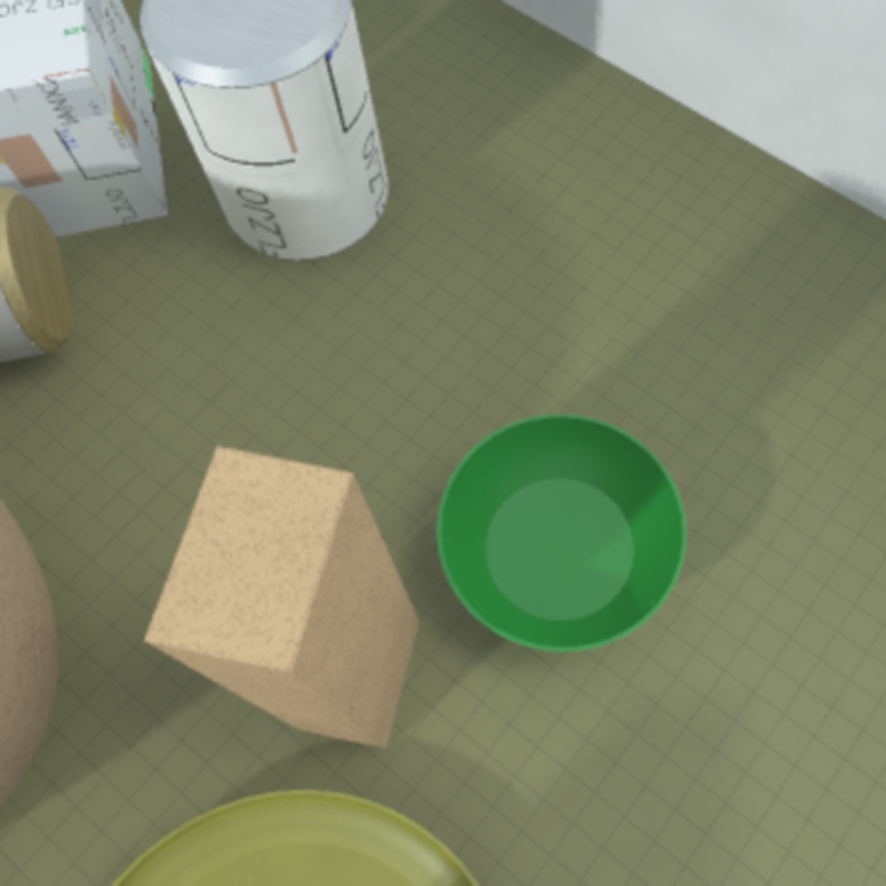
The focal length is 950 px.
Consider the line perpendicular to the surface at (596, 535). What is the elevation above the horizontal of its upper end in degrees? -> 90°
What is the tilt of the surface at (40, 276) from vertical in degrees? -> 0°
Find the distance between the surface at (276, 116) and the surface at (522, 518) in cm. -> 17.2 centimeters
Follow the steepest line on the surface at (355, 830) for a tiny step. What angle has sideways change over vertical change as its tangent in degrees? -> 68°
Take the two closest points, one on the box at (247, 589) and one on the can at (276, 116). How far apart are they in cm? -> 15.4 centimeters
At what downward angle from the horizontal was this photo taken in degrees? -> 66°
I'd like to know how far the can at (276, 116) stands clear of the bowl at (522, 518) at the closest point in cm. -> 12.1 centimeters
